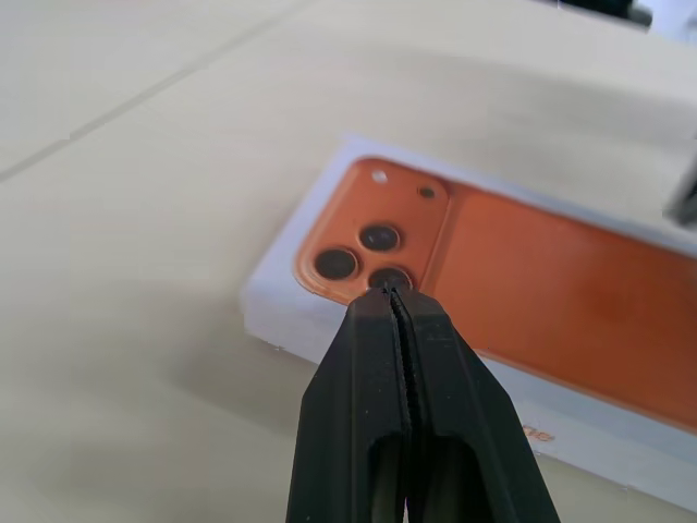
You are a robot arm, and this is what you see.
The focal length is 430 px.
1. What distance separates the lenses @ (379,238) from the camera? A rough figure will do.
0.14 meters
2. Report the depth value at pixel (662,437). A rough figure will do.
0.11 meters
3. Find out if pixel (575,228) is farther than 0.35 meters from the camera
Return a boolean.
False
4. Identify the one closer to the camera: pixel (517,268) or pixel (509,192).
Pixel (517,268)
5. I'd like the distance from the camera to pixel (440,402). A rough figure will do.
0.06 meters
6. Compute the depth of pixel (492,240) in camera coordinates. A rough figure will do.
0.14 meters
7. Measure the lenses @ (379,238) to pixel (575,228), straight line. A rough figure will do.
0.07 meters
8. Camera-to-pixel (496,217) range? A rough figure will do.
0.15 meters
